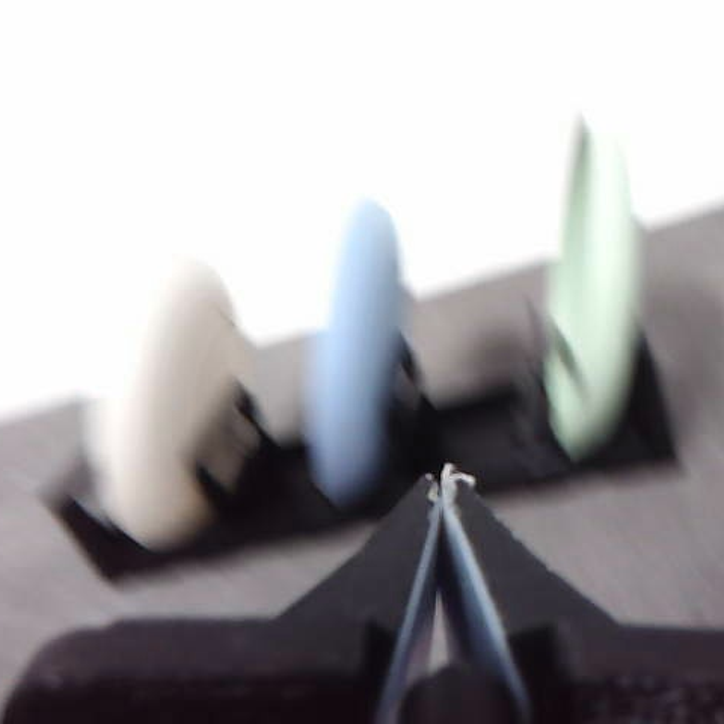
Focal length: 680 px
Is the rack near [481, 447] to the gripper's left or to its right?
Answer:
right
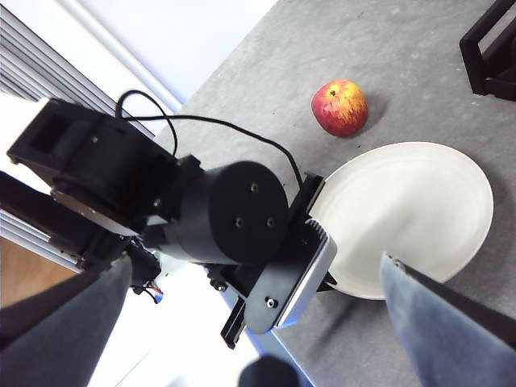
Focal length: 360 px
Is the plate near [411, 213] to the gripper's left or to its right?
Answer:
right
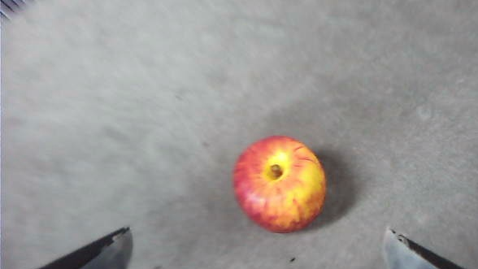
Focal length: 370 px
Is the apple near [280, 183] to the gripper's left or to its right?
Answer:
right
